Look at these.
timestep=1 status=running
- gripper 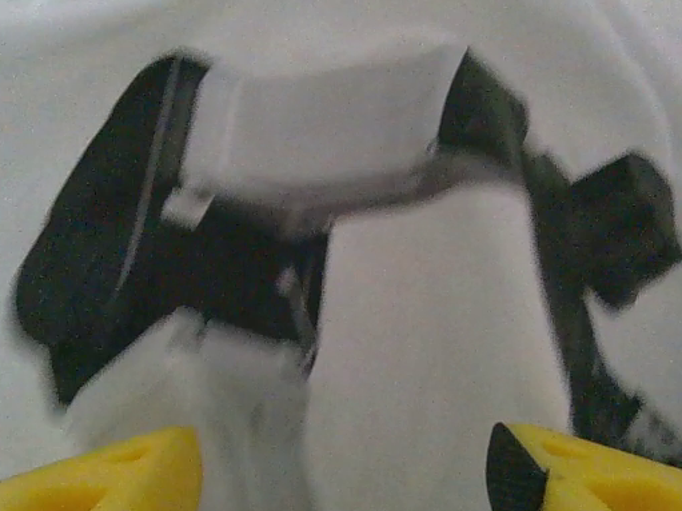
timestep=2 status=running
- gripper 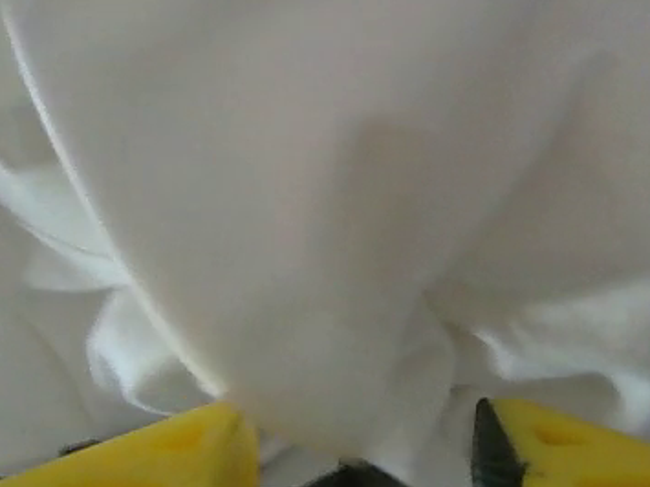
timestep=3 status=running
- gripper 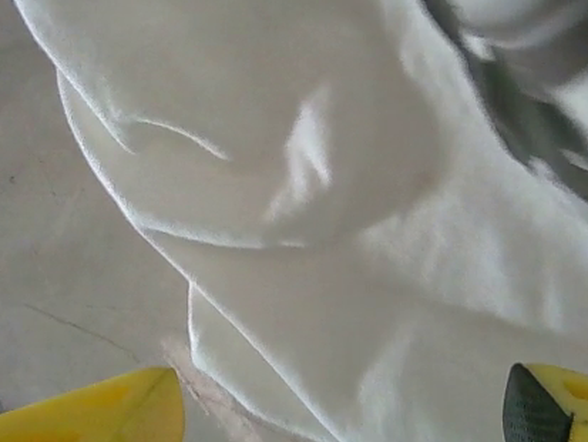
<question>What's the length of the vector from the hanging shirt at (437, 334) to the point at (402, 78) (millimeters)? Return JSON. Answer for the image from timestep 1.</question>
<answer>{"estimate_mm": 67}</answer>
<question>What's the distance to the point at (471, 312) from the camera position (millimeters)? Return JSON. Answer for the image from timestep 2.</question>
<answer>{"estimate_mm": 156}</answer>
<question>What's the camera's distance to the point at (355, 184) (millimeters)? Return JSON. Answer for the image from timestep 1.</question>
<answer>{"estimate_mm": 127}</answer>
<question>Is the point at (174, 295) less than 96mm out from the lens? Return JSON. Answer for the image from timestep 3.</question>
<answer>{"estimate": false}</answer>
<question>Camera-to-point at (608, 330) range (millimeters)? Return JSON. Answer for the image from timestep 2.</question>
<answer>{"estimate_mm": 148}</answer>
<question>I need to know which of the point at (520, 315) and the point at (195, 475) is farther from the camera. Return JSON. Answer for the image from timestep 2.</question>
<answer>{"estimate": "point at (520, 315)"}</answer>
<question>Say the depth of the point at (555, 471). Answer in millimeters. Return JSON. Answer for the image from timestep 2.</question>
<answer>{"estimate_mm": 73}</answer>
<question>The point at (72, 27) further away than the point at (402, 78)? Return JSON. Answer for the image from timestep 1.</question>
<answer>{"estimate": false}</answer>
